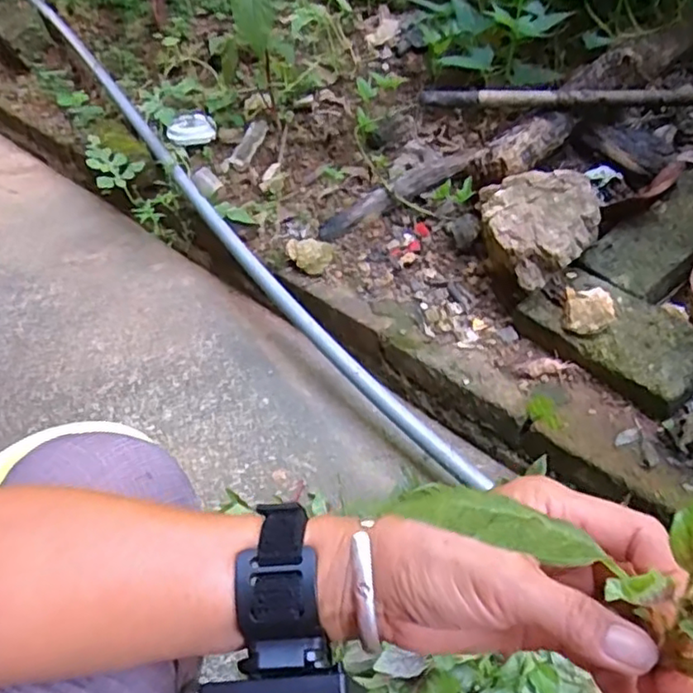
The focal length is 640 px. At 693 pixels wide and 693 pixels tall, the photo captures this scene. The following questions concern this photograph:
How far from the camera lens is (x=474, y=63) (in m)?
1.097

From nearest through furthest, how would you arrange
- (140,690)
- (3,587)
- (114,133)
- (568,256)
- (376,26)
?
(3,587), (140,690), (568,256), (114,133), (376,26)

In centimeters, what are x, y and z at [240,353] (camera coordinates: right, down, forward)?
(-16.6, 1.1, 99.4)

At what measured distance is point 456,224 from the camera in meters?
0.970

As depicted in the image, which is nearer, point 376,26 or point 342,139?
point 342,139

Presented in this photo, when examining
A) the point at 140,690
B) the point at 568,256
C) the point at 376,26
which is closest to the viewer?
the point at 140,690

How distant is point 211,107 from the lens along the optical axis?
125.3 centimetres

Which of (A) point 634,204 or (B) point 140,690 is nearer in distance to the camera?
(B) point 140,690

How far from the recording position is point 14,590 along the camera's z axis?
26.0 centimetres

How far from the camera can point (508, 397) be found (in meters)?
0.783

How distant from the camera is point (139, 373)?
963mm

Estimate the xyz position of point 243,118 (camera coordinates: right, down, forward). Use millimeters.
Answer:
(-203, -450, 1257)

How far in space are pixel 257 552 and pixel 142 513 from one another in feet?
0.189

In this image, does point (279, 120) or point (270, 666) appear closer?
point (270, 666)

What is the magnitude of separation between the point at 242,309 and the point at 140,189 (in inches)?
12.02

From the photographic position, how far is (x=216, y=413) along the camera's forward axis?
0.901 meters

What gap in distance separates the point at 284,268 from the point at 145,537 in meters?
0.749

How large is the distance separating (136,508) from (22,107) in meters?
1.538

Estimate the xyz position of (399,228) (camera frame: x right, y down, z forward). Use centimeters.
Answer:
(8.7, -19.2, 103.7)

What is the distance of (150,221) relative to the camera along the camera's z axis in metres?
1.144

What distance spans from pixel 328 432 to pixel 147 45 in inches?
41.99

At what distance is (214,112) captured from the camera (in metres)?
1.256

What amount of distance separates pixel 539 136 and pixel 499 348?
0.364 meters
